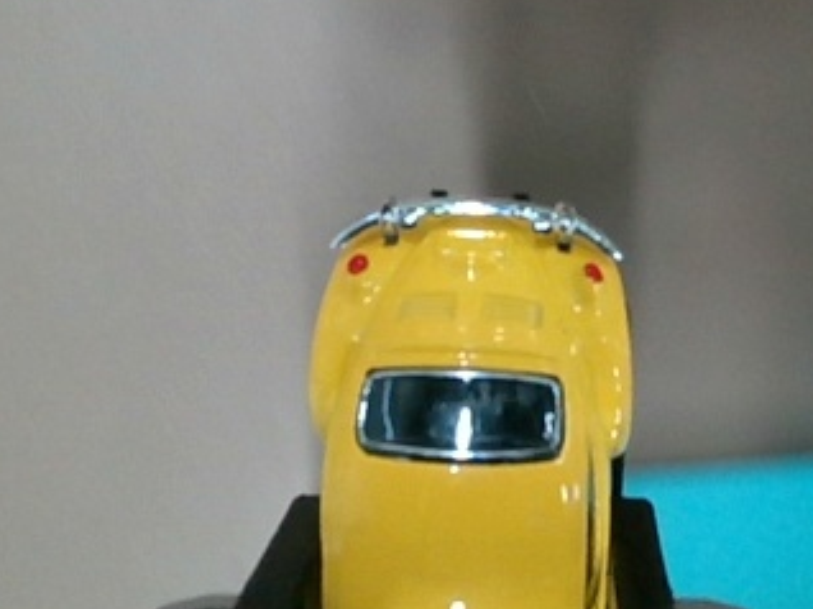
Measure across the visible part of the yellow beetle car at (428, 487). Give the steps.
Actual size: about 3.8 cm
Opposite edges: (323, 487), (614, 487)
Apparent size = 614 - 323 = 291 px
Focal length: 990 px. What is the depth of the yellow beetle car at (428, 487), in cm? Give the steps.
Depth = focal length * actual size / apparent size = 990 * 3.8 / 291 = 12.9 cm
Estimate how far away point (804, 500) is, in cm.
34.7
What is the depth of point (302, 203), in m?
0.30
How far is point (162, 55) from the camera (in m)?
0.28
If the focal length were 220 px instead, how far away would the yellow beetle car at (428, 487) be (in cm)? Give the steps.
Depth = focal length * actual size / apparent size = 220 * 3.8 / 291 = 2.9 cm
